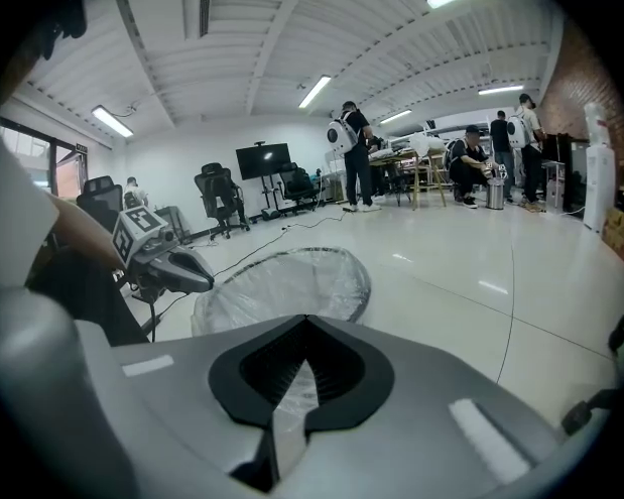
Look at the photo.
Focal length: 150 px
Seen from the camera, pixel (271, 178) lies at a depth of 3.454 m.
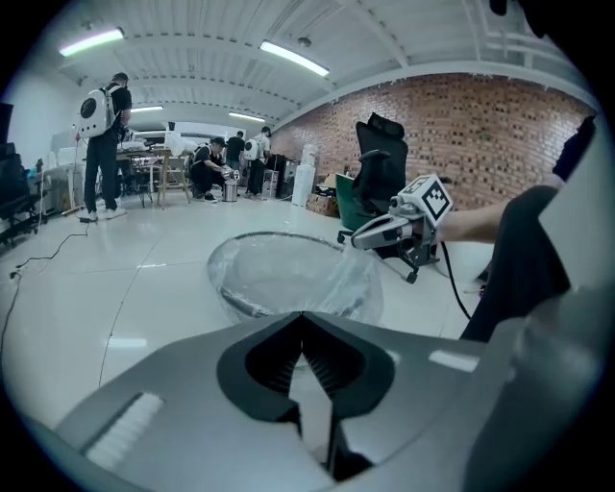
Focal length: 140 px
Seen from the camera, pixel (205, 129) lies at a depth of 3.726 m.
